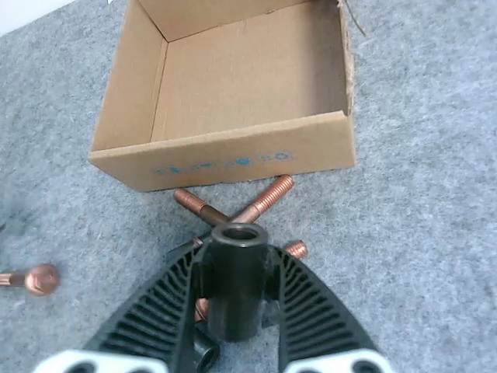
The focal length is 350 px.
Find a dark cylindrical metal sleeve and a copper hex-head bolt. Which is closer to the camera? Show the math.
Dark cylindrical metal sleeve: pixel (237, 250), depth ≈ 10.9 cm
Copper hex-head bolt: pixel (40, 280), depth ≈ 22.7 cm
Depths: 10.9 < 22.7
Closer to the camera: dark cylindrical metal sleeve
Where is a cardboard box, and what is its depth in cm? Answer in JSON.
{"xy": [228, 89], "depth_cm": 26.3}
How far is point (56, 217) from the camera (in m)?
0.273
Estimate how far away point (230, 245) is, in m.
0.109
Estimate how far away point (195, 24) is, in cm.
29.2
